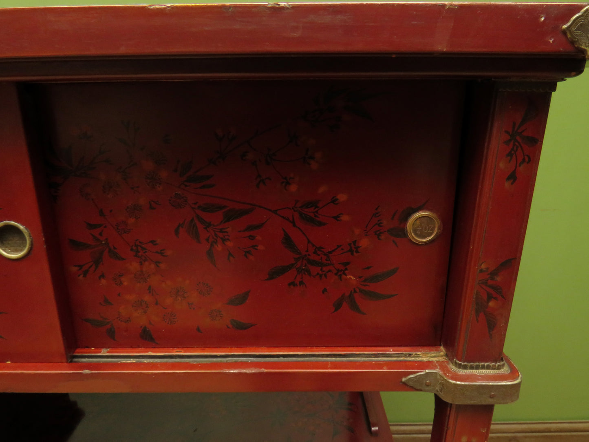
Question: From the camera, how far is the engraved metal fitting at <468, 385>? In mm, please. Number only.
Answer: 293

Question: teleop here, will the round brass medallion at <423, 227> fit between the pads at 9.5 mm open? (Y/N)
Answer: N

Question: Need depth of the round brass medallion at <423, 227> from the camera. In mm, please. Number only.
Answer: 296

